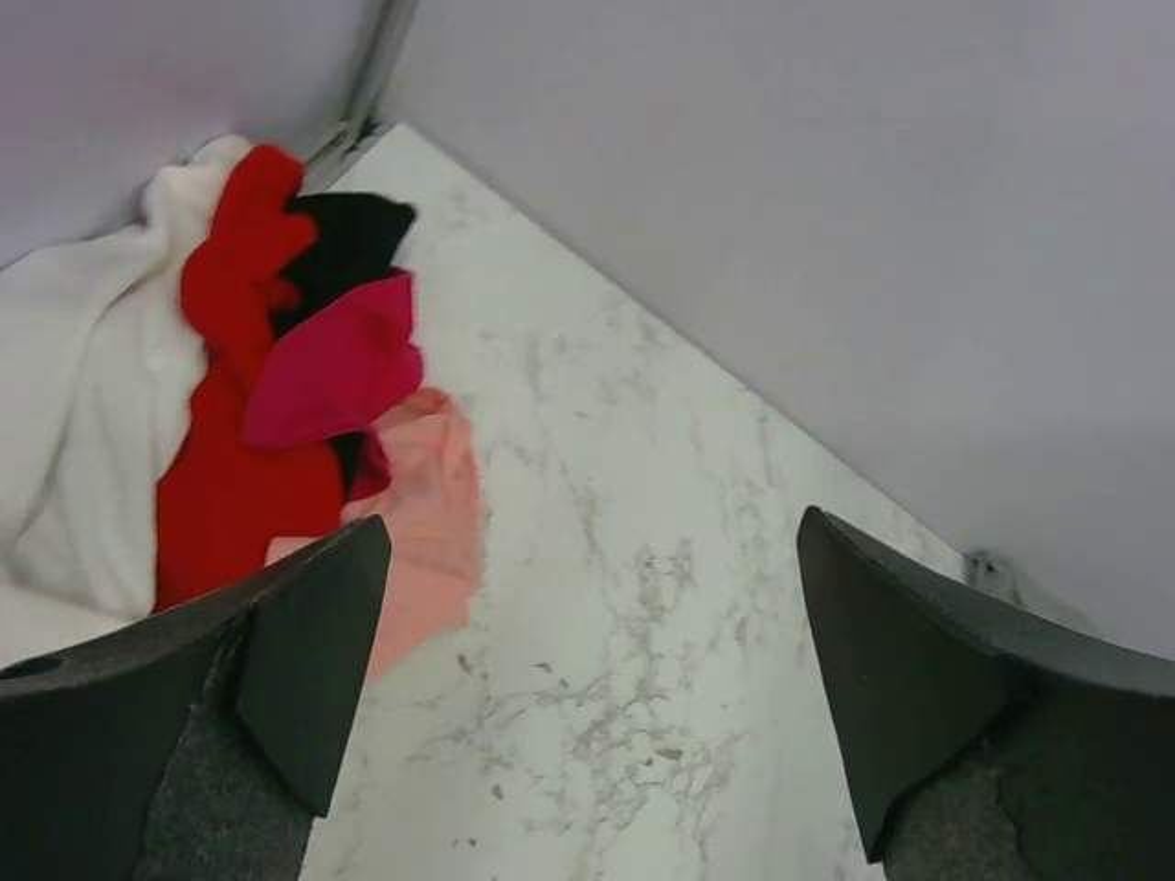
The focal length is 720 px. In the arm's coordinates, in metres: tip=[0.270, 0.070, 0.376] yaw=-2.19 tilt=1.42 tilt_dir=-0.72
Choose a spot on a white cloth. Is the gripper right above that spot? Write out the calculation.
White cloth: pixel (100, 349)
Where the gripper would land: (275, 738)
Error right in the image ≈ -0.139 m
Error up in the image ≈ 0.169 m
Image right, in the arm's axes = (cos(yaw), sin(yaw)) = (cos(-2.19), sin(-2.19)) = (-0.580, -0.814)
Image up, in the arm's axes = (-sin(yaw), cos(yaw)) = (0.814, -0.580)
Move = error right * image right + error up * image up = -0.139 * (-0.580, -0.814) + 0.169 * (0.814, -0.580) = (0.218, 0.015) m
New position = tip + move = (0.270, 0.070) + (0.218, 0.015) = (0.488, 0.085) m
Distance to move = sqrt(0.218^2 + 0.015^2) = 0.219 m
Lined up (within 0.02 m)? 0.219 >= 0.02, so no
